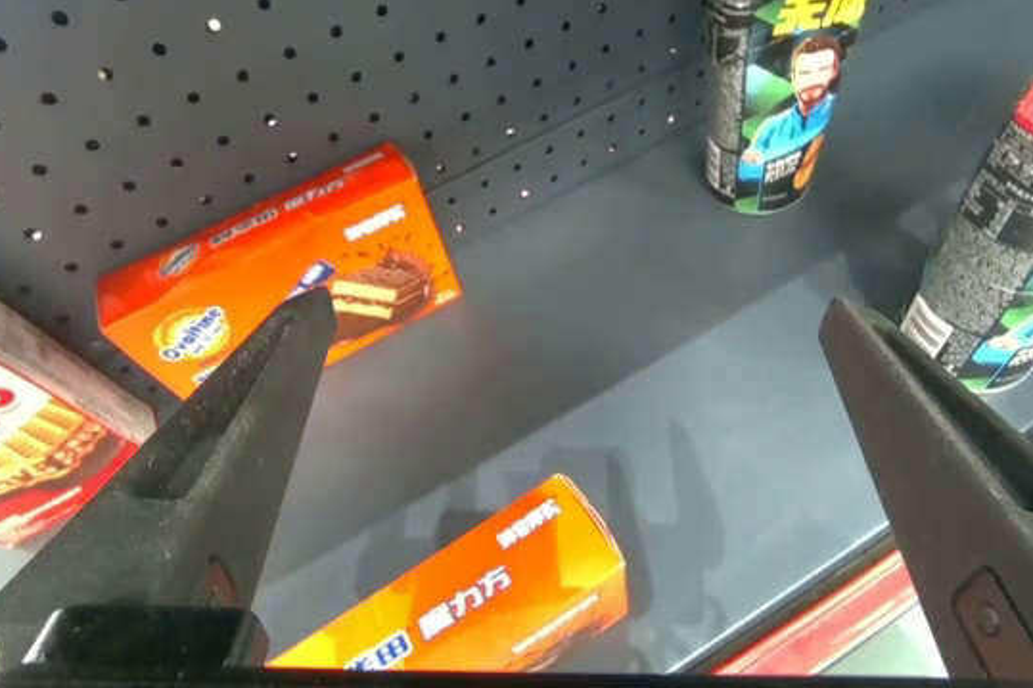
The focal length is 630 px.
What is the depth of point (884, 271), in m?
0.39
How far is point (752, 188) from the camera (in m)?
0.39
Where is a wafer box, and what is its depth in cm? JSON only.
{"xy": [31, 428], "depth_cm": 31.0}
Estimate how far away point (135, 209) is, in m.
0.32
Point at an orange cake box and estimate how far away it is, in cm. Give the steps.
Position in the image: (342, 236)
Edges: (133, 360), (433, 218)
Size in the image = √((433 − 133)² + (360 − 218)²) = 332 px
Physical size ≈ 17.6 cm
Depth = focal length × physical size / size in the image = 630 × 17.6 / 332 = 33.4 cm
